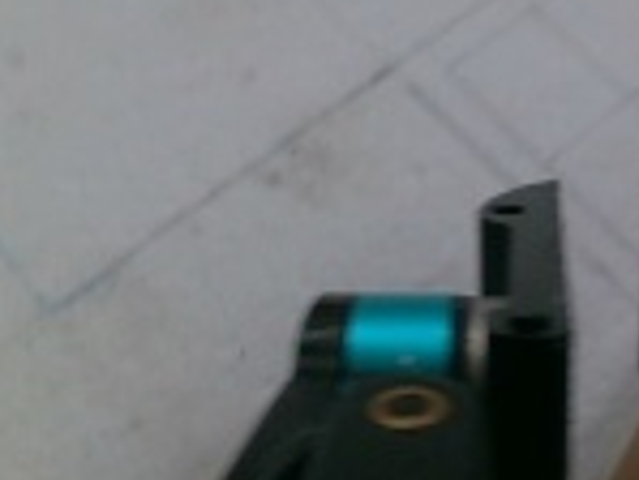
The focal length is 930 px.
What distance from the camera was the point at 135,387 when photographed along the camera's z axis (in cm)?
13.3

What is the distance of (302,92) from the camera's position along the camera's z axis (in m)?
0.152

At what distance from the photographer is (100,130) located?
6.00 inches

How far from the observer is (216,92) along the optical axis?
153mm

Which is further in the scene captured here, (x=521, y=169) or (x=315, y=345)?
(x=521, y=169)

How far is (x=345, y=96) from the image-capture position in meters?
0.150

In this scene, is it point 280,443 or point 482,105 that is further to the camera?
point 482,105

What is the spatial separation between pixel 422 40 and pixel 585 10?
0.029 m

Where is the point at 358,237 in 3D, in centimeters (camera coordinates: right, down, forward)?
(0.6, 0.0, 13.9)

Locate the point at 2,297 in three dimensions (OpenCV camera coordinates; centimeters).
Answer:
(-4.3, 0.8, 14.2)

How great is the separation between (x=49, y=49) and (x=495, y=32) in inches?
2.85

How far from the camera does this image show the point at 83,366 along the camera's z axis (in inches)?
5.34

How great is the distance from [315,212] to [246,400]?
0.030 m

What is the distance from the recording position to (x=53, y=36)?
16.2cm

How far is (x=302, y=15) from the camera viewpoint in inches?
6.25

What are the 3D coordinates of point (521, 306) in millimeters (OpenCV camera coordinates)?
(17, 6, 79)

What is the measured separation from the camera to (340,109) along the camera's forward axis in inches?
5.88

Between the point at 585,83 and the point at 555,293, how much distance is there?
0.250 feet

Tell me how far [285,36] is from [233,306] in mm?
48

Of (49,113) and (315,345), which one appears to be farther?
(49,113)

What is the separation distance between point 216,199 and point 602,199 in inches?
2.29
